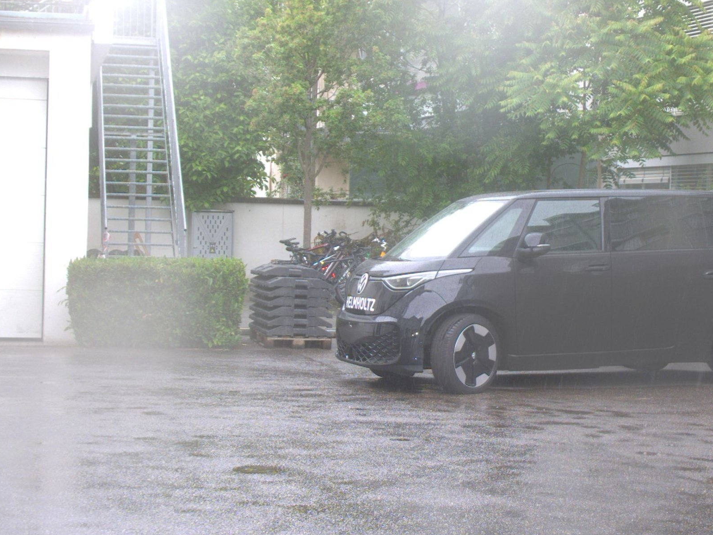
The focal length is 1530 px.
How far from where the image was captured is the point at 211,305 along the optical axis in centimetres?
1748

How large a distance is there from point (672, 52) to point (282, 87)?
885 centimetres

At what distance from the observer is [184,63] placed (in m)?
30.6

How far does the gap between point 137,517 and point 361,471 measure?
6.55 ft

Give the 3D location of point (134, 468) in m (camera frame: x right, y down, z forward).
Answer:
(-1.25, 1.12, 8.58)

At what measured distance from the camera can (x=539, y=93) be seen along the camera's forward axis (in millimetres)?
24000

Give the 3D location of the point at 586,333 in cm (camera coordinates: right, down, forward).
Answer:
(211, 60, 1411)

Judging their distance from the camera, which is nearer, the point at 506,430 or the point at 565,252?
the point at 506,430

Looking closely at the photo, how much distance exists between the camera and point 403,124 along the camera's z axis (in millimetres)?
26808

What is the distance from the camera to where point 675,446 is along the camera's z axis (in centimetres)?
1067

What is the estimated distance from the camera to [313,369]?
1570cm

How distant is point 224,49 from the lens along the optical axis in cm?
3060

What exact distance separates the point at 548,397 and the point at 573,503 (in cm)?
513

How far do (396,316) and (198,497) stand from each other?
19.9 feet

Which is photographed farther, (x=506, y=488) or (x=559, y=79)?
(x=559, y=79)

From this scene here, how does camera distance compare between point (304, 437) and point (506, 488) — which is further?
point (304, 437)

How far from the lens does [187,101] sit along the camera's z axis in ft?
81.4

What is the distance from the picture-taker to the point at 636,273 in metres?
14.3

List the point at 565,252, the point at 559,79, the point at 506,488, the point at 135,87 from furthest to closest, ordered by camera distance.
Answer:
the point at 135,87 > the point at 559,79 > the point at 565,252 > the point at 506,488

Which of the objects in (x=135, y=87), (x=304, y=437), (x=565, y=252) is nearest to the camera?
(x=304, y=437)

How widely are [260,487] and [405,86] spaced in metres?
19.9

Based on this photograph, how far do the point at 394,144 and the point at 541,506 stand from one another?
64.3 ft

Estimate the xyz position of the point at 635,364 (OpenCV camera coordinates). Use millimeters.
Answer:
(2608, 903, 14359)
